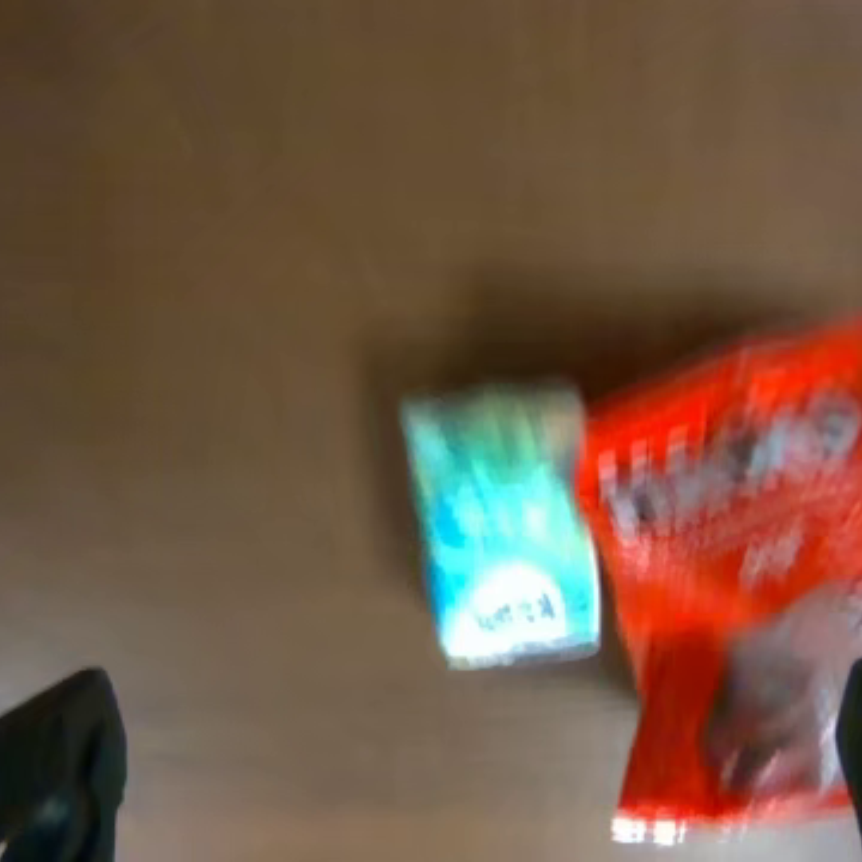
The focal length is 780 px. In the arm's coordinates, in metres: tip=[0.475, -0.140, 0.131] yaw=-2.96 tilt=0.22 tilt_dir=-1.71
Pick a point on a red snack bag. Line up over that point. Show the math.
Red snack bag: at (736, 475)
Where the gripper would land: (452, 449)
Error right in the picture ≈ 0.079 m
Error up in the picture ≈ -0.008 m
Picture right, in the arm's axes = (cos(yaw), sin(yaw)) = (cos(-2.96), sin(-2.96)) = (-0.984, -0.181)
Picture up, in the arm's axes = (-sin(yaw), cos(yaw)) = (0.181, -0.984)
Move = error right × picture right + error up × picture up = 0.079 × (-0.984, -0.181) + (-0.008) × (0.181, -0.984) = (-0.079, -0.006) m
New position = tip + move = (0.475, -0.140) + (-0.079, -0.006) = (0.396, -0.146) m
Distance to move = √((-0.079)² + (-0.006)²) = 0.079 m
Already lined up (within 0.02 m)? 0.079 ≥ 0.02, so no
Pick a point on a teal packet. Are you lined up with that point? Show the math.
Teal packet: at (492, 439)
Where the gripper would land: (452, 449)
Error right in the picture ≈ 0.011 m
Error up in the picture ≈ 0.003 m
Picture right, in the arm's axes = (cos(yaw), sin(yaw)) = (cos(-2.96), sin(-2.96)) = (-0.984, -0.181)
Picture up, in the arm's axes = (-sin(yaw), cos(yaw)) = (0.181, -0.984)
Move = error right × picture right + error up × picture up = 0.011 × (-0.984, -0.181) + 0.003 × (0.181, -0.984) = (-0.010, -0.005) m
New position = tip + move = (0.475, -0.140) + (-0.010, -0.005) = (0.465, -0.145) m
Distance to move = √((-0.010)² + (-0.005)²) = 0.011 m
Lined up (within 0.02 m)? 0.011 < 0.02, so yes
